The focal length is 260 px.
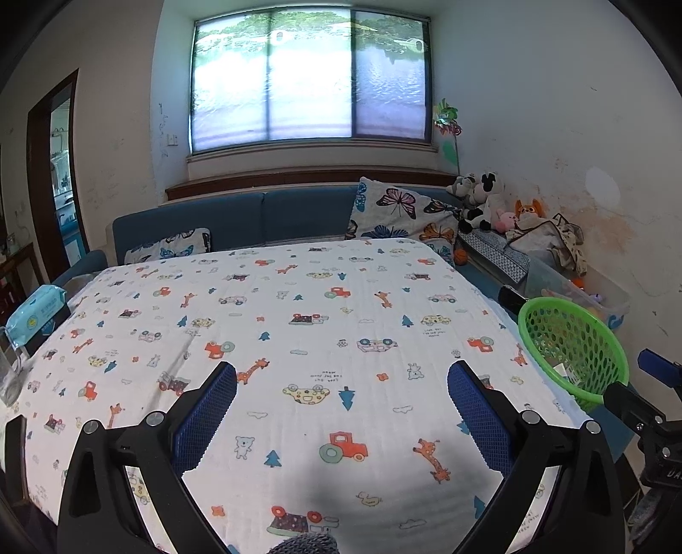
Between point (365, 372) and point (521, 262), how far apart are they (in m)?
1.002

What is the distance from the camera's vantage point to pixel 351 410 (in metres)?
0.254

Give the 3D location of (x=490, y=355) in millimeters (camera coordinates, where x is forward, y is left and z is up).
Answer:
(312, -208, -89)

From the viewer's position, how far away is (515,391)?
25.2 centimetres

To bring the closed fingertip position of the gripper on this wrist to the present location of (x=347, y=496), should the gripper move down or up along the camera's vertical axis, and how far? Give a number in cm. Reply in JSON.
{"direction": "down", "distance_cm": 13.9}

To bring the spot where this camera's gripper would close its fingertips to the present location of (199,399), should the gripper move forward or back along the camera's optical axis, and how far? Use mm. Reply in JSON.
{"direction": "back", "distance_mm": 53}

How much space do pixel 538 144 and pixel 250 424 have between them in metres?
1.509

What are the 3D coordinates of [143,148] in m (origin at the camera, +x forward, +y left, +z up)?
(1.102, 1.222, 0.880)

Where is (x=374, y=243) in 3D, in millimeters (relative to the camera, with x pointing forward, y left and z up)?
(679, -89, 123)

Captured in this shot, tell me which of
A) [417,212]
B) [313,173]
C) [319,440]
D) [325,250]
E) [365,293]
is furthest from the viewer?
[313,173]

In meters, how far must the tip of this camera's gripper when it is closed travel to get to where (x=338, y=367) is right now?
0.186

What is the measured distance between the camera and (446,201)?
4.504 ft

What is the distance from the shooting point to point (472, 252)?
1.282 meters

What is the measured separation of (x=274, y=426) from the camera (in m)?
0.233

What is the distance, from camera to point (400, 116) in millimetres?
1811

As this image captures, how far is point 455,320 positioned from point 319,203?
3.560 feet

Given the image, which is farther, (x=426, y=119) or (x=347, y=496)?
(x=426, y=119)

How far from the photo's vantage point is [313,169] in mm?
1593

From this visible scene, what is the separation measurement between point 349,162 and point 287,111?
2.189 feet

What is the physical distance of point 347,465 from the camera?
0.198 m

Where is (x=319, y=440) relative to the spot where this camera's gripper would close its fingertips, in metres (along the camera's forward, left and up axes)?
(0.092, 0.019, -0.109)

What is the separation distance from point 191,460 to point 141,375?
314 millimetres

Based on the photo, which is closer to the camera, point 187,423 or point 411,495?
point 187,423

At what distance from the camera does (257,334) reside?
0.360 m

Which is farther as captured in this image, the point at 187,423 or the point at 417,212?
the point at 417,212

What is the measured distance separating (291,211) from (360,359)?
3.751 feet

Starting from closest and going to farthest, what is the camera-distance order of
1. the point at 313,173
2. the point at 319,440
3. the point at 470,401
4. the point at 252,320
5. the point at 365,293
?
the point at 470,401 → the point at 319,440 → the point at 252,320 → the point at 365,293 → the point at 313,173
